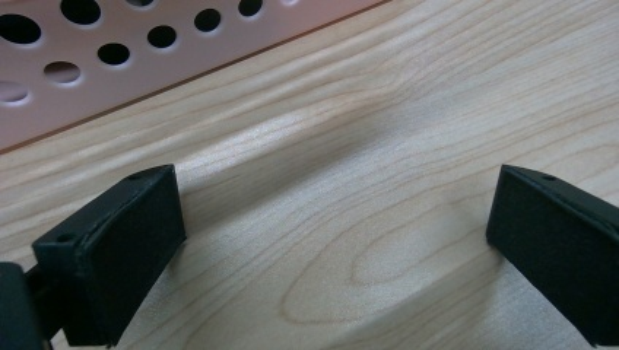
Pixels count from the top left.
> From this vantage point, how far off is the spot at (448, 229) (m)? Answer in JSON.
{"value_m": 0.099}
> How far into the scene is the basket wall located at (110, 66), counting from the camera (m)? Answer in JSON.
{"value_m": 0.097}
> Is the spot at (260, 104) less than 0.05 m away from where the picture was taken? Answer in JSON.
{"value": false}
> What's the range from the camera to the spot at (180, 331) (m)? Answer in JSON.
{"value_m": 0.089}
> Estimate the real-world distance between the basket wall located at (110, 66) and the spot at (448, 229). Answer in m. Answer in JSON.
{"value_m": 0.116}
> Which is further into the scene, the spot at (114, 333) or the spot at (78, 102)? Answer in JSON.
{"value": "spot at (78, 102)"}
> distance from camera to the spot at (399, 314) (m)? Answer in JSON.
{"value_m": 0.091}
